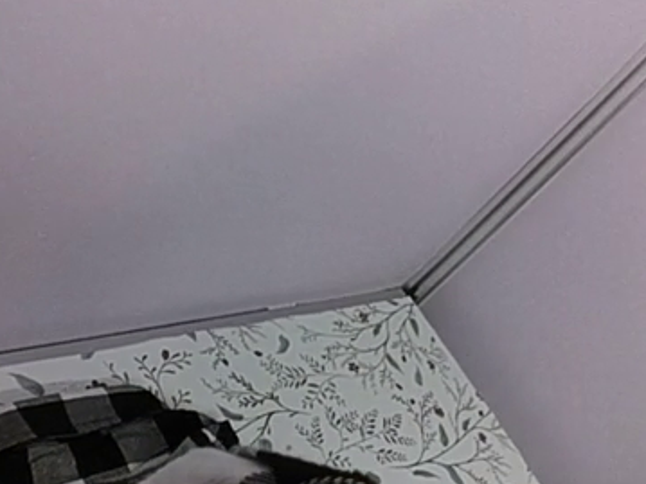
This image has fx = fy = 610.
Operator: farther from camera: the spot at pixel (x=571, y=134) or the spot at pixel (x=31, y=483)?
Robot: Farther: the spot at pixel (x=571, y=134)
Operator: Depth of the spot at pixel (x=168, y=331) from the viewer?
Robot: Looks like 53.9cm.
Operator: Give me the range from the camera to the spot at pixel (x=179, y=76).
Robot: Somewhere near 33.4cm.
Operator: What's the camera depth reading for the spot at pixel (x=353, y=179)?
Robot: Roughly 54.2cm.
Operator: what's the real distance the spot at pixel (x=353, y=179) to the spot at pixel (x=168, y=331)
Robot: Somewhere around 21.5cm.
